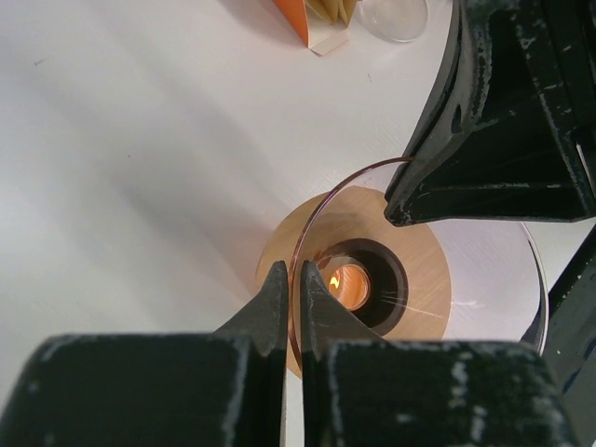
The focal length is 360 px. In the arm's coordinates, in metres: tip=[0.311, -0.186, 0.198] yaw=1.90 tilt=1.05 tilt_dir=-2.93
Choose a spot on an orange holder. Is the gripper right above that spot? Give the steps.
Orange holder: pixel (298, 22)
Spot straight below the gripper: (260, 272)
Error right in the picture ≈ 0.034 m
Error up in the picture ≈ 0.249 m
Picture right, in the arm's axes = (cos(yaw), sin(yaw)) = (cos(1.90), sin(1.90)) = (-0.323, 0.946)
Picture up, in the arm's axes = (-sin(yaw), cos(yaw)) = (-0.946, -0.323)
Move = error right × picture right + error up × picture up = 0.034 × (-0.323, 0.946) + 0.249 × (-0.946, -0.323) = (-0.247, -0.048) m
Target = tip + move = (0.311, -0.186) + (-0.247, -0.048) = (0.064, -0.234) m
Length of the move = √((-0.247)² + (-0.048)²) = 0.252 m
Lined up (within 0.02 m)? 0.252 ≥ 0.02, so no
